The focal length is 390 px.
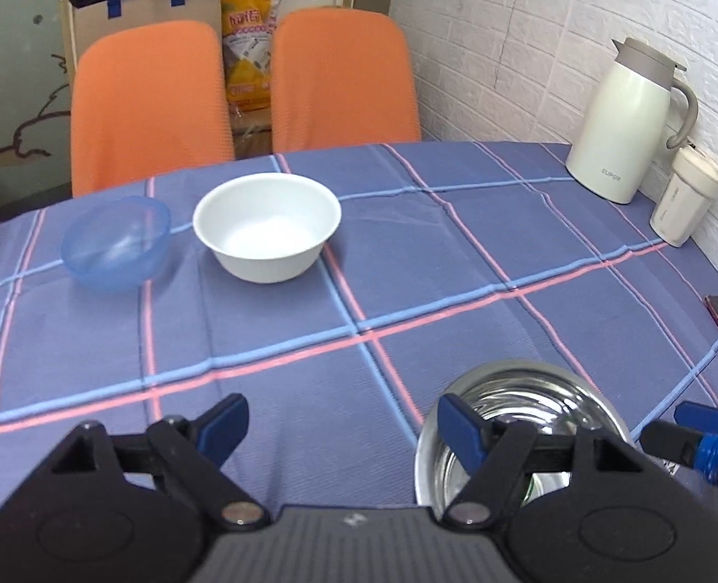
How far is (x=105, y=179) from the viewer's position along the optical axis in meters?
0.69

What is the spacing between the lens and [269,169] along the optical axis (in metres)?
0.43

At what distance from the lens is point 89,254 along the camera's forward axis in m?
0.29

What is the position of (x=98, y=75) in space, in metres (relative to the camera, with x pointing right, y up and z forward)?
(-0.546, 0.463, 0.581)

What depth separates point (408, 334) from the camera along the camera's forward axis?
0.933ft

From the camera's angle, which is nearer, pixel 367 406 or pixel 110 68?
pixel 367 406

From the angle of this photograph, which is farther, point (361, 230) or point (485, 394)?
point (361, 230)

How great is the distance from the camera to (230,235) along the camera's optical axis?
1.044 ft

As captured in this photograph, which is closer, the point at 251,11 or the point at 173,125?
the point at 173,125

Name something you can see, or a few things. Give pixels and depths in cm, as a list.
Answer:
- blue bowl (116, 242): 31.6 cm
- steel bowl (528, 408): 22.4 cm
- white bowl (267, 226): 33.8 cm

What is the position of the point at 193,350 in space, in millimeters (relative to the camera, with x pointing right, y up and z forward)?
(-116, -40, 252)

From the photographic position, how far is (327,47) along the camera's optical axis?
77.2 centimetres

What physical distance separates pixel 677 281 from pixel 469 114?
0.71 metres

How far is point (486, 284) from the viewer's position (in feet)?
1.09

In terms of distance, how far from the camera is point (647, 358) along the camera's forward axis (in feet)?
0.95

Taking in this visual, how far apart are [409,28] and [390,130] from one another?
46.8 cm

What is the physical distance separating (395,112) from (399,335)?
0.80 m

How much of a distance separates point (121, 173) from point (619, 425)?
913mm
